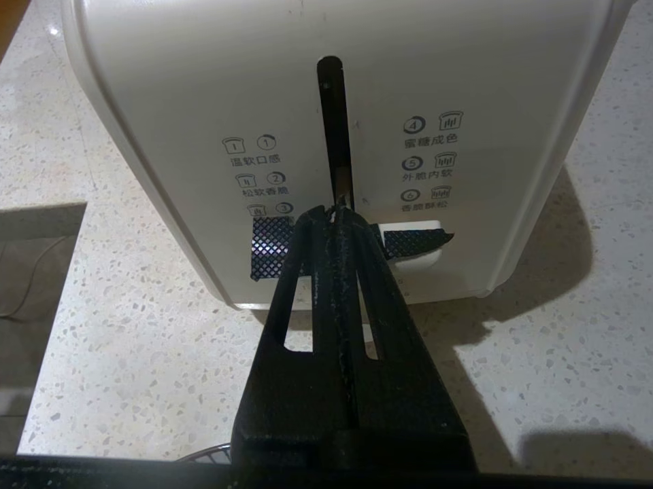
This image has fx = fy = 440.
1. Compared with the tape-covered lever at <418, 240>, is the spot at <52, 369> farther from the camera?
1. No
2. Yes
2
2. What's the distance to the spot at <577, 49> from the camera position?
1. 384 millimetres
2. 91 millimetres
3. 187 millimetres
2
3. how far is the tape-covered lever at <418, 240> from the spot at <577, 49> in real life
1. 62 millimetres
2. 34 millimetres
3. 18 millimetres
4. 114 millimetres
1
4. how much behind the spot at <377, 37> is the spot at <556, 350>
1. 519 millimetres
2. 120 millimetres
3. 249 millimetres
2
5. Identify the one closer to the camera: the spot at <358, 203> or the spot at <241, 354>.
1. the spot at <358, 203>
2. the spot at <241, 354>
1
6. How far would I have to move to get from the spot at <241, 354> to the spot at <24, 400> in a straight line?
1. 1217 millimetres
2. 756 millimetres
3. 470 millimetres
1
